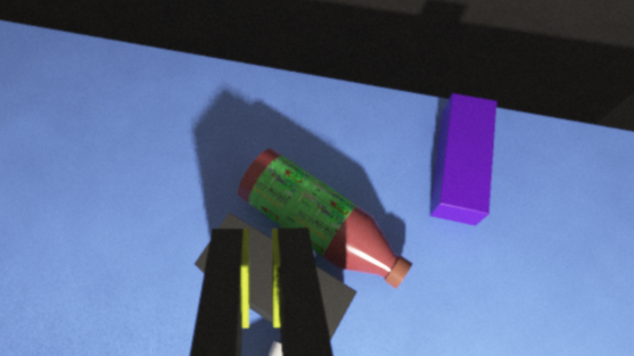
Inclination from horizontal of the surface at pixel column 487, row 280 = 0 deg
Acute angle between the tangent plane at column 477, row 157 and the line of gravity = 90 deg
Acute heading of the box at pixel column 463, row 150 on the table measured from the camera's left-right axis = 78 deg
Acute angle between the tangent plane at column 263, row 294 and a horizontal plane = 0 deg
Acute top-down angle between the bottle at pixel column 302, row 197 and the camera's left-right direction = 35 deg
